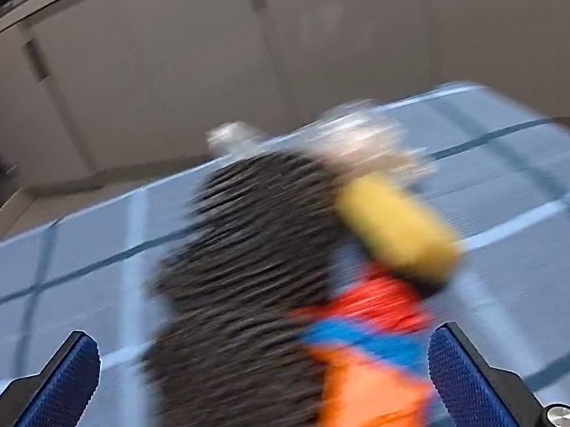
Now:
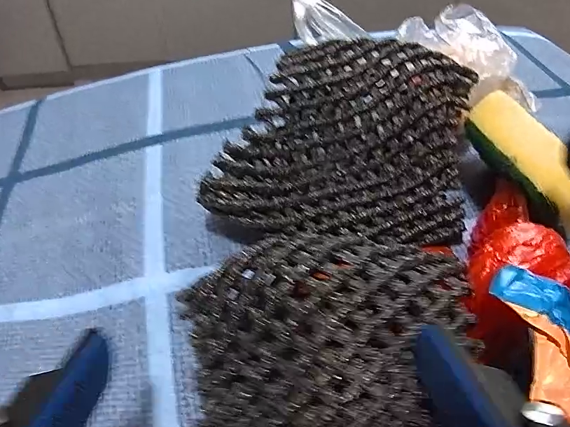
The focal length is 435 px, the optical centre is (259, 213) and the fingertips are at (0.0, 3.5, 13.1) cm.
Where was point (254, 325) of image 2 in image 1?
[178, 373]
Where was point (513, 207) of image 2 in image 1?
[379, 267]
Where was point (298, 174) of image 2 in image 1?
[218, 268]
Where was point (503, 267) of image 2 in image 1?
[329, 318]
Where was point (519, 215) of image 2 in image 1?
[381, 273]
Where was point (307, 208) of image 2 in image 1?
[225, 291]
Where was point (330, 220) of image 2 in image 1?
[239, 297]
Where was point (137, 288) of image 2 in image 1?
[118, 357]
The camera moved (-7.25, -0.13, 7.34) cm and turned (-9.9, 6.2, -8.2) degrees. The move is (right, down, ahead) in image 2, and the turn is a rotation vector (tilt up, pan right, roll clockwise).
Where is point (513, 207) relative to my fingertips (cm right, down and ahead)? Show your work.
In image 1: (379, 267)
Lens distortion: too large to triangulate
Depth by eye: about 16.0 cm
Right of the camera: about 10.7 cm
Down from the camera: about -0.3 cm
From the fingertips = (right, down, depth) - fingertips = (10.7, -0.3, 16.0) - (0.0, 3.5, 13.1) = (10.7, -3.8, 2.9) cm
Is that point where the fingertips would close? no
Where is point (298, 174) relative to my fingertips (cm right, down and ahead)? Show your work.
In image 1: (218, 268)
Lens distortion: small
Without the rotation = (218, 268) rotated by (9.9, -6.2, 8.2) degrees = (168, 183)
Parallax in x = 168 - 298 = -130 px
Pixels from centre = 168 - 259 = -91 px
Depth = (focal length * move right - pixels from centre * move ahead) / parallax = (435 * (-7.25) - (-91) * 7.34) / (-130) = (-3153.75 - (-667.94)) / (-130) = -2485.81 / (-130) = 19.1 cm
Right of the camera = (x - centre x) * depth / focal length = (298 - 259) * 19.1 / 435 = 1.7 cm
Down from the camera = (y - centre y) * depth / focal length = (174 - 213) * 19.1 / 435 = -1.7 cm
From the fingertips = (right, down, depth) - fingertips = (1.7, -1.7, 19.1) - (0.0, 3.5, 13.1) = (1.7, -5.2, 6.0) cm
Is that point where the fingertips would close? no
